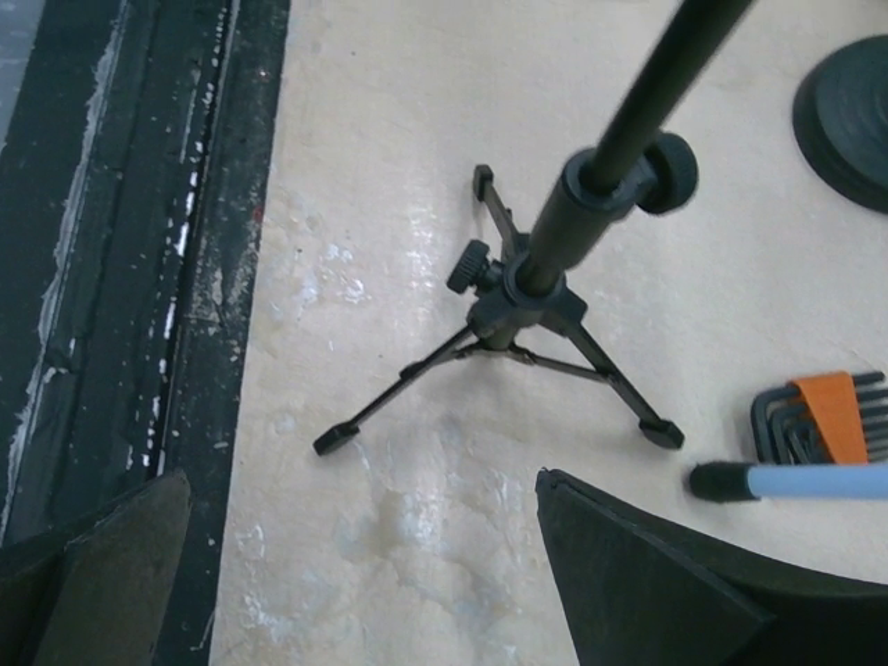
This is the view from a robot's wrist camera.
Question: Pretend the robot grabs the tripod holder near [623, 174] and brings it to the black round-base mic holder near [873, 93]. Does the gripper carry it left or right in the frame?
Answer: right

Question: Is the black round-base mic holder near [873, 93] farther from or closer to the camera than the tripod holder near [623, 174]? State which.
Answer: farther

